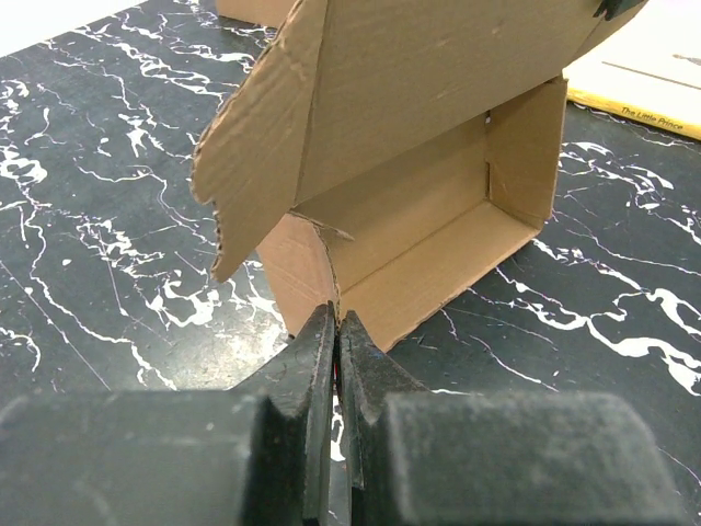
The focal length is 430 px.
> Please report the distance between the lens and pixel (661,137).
~36.6 cm
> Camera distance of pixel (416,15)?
~11.1 cm
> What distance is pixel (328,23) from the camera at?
~9.4 cm
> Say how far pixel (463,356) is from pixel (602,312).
~9.6 cm
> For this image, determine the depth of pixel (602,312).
~26.2 cm
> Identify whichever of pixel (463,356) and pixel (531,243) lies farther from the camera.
pixel (531,243)
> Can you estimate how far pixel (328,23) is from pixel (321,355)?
~7.4 cm
